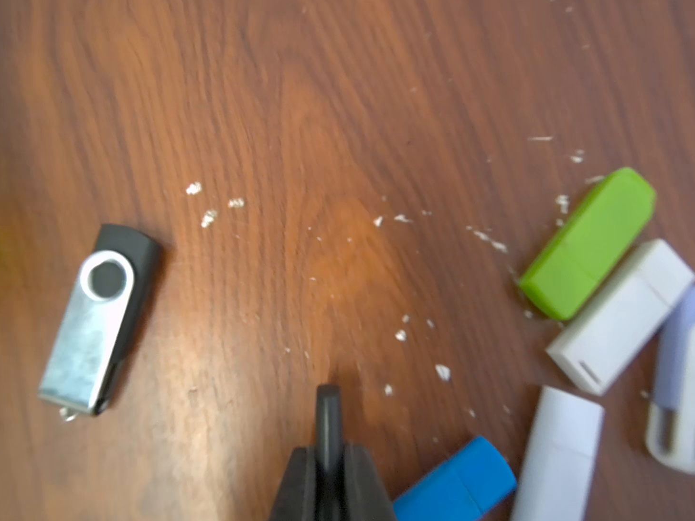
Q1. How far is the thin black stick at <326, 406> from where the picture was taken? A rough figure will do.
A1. 0.09 m

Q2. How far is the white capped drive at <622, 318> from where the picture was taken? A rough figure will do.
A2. 0.11 m

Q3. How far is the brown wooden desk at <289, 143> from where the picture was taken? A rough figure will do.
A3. 0.12 m

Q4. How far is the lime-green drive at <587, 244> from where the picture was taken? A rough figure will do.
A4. 0.11 m

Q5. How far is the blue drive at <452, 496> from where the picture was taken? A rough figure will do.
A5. 0.10 m

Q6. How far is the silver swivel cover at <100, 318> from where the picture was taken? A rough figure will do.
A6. 0.10 m

